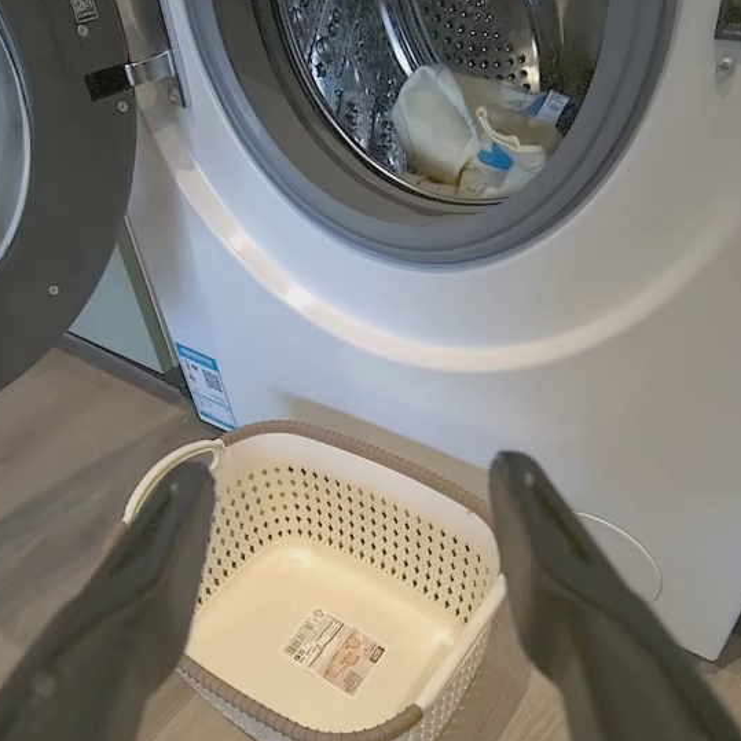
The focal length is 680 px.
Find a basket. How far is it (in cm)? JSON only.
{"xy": [351, 593], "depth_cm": 64.5}
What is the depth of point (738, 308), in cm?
35.5
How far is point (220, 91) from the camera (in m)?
0.513
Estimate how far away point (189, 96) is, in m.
0.534
